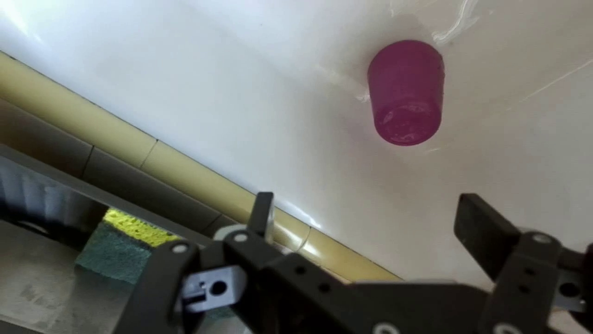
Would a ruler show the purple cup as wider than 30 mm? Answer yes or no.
yes
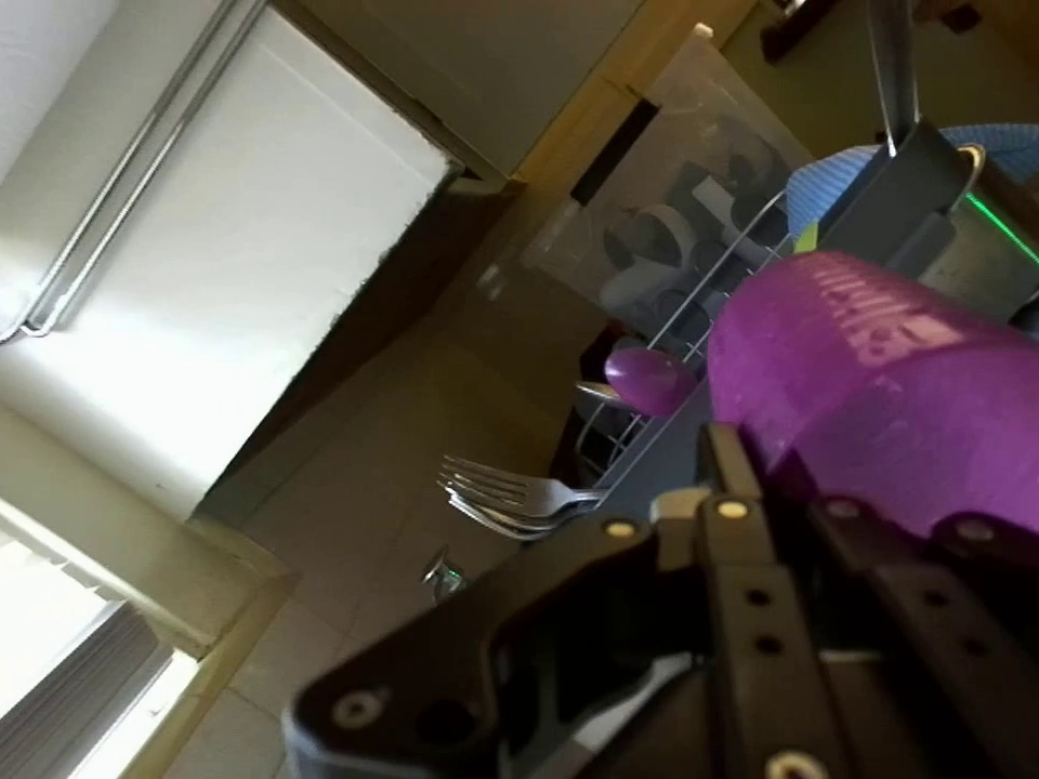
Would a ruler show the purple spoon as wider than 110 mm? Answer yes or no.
no
